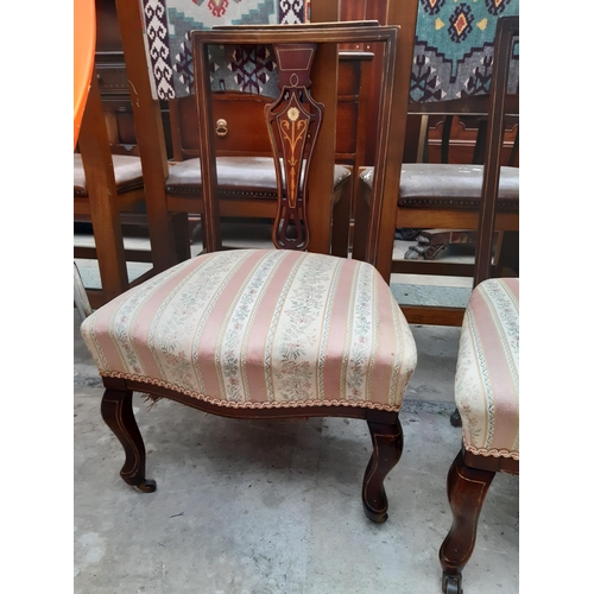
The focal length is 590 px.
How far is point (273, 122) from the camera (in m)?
1.319
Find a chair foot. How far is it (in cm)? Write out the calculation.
Location: (463, 519)
Edge pixels: (449, 593), (463, 450)
Apparent size = √((463 − 449)² + (593 − 450)²) = 144 px
Real size ≈ 23.0 cm
Depth = focal length × real size / apparent size = 590 × 23.0 / 144 = 94.2 cm
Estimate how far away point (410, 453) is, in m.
1.353
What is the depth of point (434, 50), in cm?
133.5
